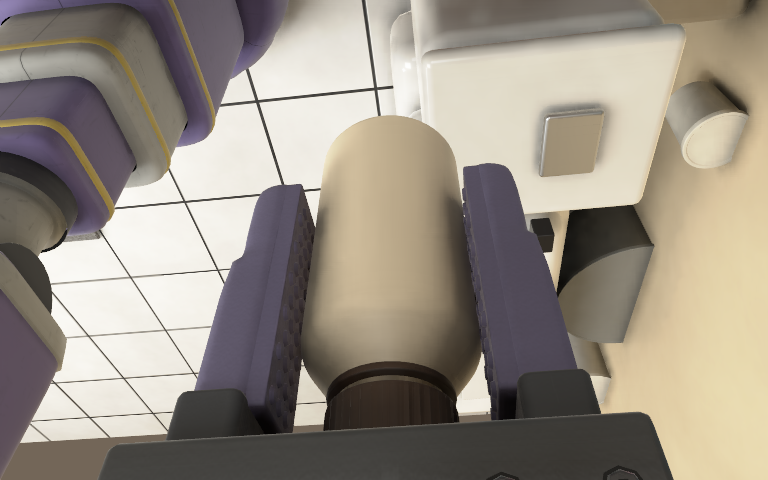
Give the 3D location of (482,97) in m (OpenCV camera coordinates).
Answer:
(0.098, -0.142, 0.557)

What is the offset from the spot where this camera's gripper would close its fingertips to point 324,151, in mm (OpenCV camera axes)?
(-161, -230, 1380)

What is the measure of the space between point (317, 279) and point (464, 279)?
29mm

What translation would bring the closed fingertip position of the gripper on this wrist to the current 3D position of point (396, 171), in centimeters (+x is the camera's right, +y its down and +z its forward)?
(0.2, -0.6, -0.7)

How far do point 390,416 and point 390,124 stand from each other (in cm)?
7.4

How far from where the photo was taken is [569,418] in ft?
0.221

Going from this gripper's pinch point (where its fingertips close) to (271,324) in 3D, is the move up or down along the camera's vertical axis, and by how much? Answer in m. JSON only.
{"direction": "down", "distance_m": 0.024}

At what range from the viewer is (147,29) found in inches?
28.91

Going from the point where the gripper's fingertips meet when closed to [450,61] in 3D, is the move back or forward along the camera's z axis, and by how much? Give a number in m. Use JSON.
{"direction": "forward", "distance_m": 0.401}

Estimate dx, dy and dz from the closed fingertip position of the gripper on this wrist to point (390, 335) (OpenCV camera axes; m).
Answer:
(0.001, 0.025, -0.034)

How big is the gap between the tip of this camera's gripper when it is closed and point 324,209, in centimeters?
1.5

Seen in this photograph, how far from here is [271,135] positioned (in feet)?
4.831

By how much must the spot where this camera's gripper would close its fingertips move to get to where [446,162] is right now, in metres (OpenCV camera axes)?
(0.015, -0.010, 0.006)

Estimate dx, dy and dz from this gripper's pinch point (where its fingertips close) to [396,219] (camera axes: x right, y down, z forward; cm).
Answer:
(0.2, 0.5, -1.8)

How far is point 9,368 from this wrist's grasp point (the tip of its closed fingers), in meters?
0.452

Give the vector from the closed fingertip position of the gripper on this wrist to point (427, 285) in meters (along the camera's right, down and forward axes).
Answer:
(0.007, 0.017, -0.029)

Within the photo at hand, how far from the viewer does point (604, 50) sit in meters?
0.523

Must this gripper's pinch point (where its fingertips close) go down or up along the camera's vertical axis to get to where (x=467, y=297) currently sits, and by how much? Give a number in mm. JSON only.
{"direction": "down", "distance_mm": 20}

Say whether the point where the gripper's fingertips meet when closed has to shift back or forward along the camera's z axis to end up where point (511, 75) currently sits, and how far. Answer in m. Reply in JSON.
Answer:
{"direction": "forward", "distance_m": 0.410}
